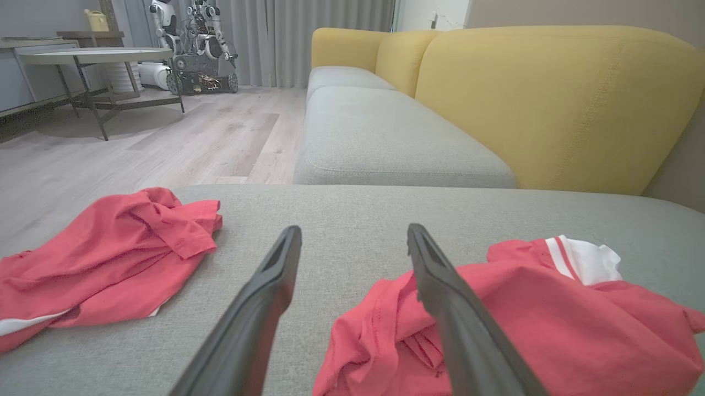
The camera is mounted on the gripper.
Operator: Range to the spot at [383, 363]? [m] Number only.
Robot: 0.170
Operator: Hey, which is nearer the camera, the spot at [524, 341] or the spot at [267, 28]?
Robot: spot at [524, 341]
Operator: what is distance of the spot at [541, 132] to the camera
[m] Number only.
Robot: 0.660
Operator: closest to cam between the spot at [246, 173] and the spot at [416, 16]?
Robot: spot at [246, 173]
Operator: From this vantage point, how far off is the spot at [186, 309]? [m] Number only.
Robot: 0.235
